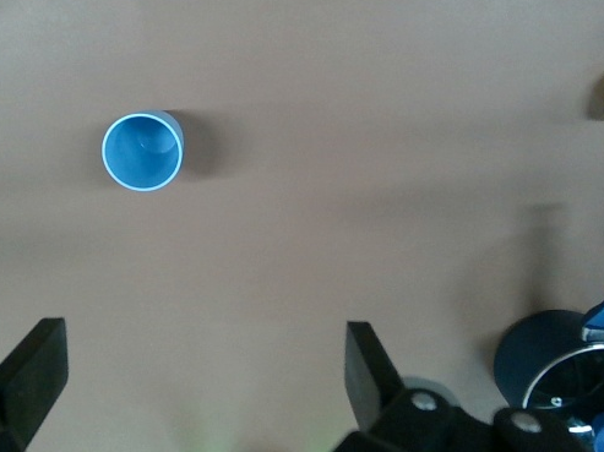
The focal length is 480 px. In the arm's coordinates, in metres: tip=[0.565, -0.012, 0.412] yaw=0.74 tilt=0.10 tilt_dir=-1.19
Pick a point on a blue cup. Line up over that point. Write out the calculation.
Blue cup: at (145, 142)
Spot straight below the gripper: (242, 135)
Offset right in the image ≈ -0.116 m
Offset up in the image ≈ -0.007 m
Image right, in the arm's axes = (cos(yaw), sin(yaw)) = (cos(0.74), sin(0.74)) = (0.738, 0.674)
Image up, in the arm's axes = (-sin(yaw), cos(yaw)) = (-0.674, 0.738)
Move = offset right · image right + offset up · image up = -0.116 · (0.738, 0.674) + (-0.007) · (-0.674, 0.738) = (-0.081, -0.083) m
Target = tip + move = (0.565, -0.012) + (-0.081, -0.083) = (0.484, -0.095) m
Length of the move = √((-0.081)² + (-0.083)²) = 0.116 m
Lined up before moving (within 0.02 m)? 0.116 ≥ 0.02, so no
